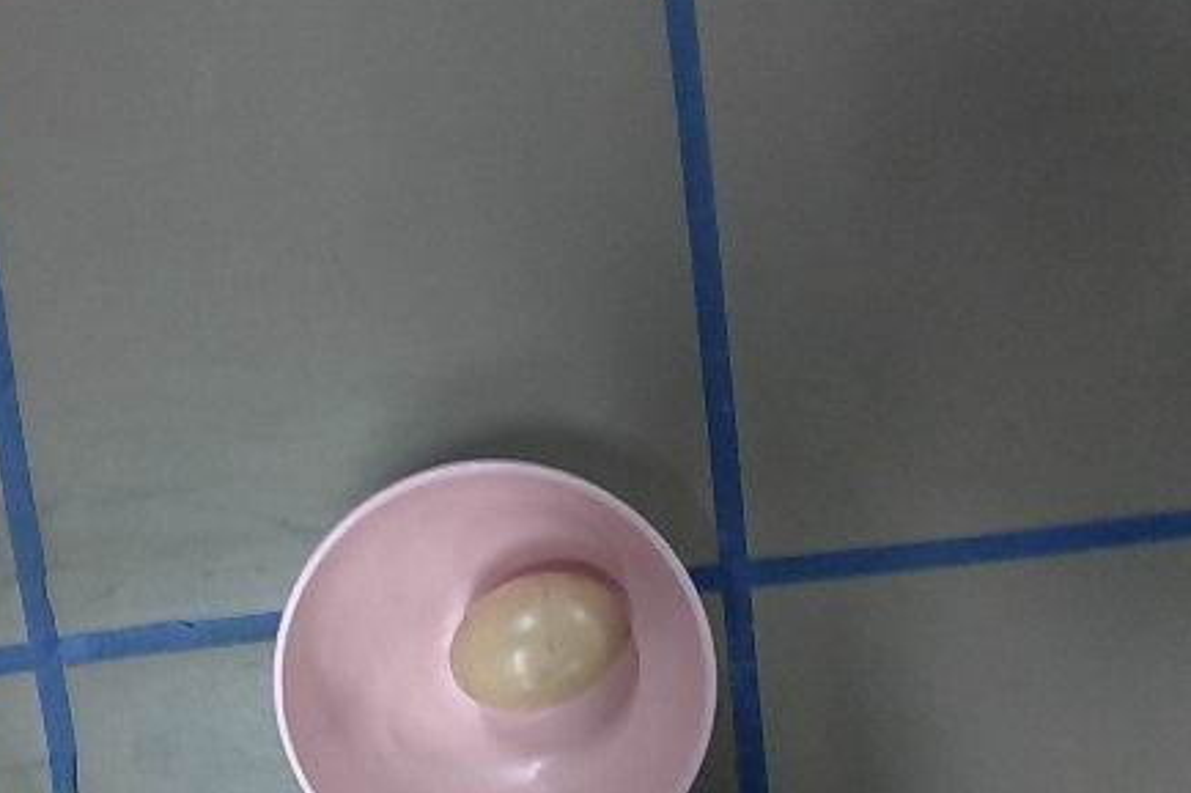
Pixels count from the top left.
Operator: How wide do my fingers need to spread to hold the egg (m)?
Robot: 0.056
